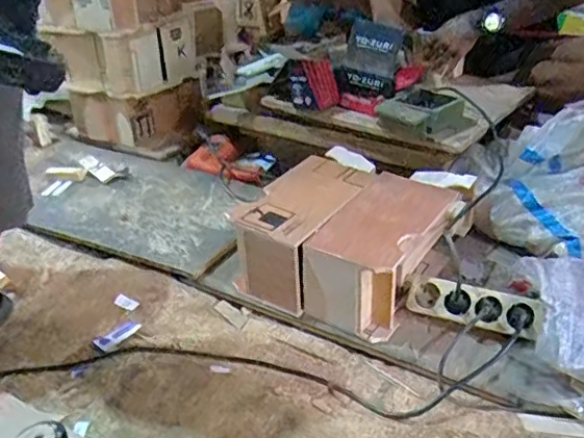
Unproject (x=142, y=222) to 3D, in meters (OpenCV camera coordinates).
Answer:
(-0.271, 0.007, 1.103)

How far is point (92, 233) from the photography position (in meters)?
1.08

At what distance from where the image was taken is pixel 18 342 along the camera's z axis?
89.8cm

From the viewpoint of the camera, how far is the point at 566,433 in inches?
27.17

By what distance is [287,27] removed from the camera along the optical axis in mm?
1422

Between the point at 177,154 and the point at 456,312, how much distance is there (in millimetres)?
843

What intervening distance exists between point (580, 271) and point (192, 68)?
39.59 inches

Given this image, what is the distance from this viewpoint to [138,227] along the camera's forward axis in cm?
108.3

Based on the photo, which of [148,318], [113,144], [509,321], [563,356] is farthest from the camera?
[113,144]

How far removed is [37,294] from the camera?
100.4cm

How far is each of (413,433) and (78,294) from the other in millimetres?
586

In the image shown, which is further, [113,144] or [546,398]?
[113,144]

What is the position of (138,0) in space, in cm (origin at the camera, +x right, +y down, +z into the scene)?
(-31.6, -45.4, 128.6)

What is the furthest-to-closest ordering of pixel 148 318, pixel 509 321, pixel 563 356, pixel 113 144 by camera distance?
pixel 113 144
pixel 148 318
pixel 509 321
pixel 563 356

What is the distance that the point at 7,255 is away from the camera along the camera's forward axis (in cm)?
111.0

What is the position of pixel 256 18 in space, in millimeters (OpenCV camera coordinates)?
(-115, -668, 2026)

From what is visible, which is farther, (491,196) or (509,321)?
(491,196)

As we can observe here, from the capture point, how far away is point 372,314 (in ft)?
2.76

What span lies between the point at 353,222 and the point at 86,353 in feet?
1.39

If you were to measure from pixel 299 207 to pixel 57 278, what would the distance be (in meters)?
0.45

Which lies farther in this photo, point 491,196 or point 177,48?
point 177,48

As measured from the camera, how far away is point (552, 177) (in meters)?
0.97

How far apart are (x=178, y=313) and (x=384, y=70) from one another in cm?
55.6
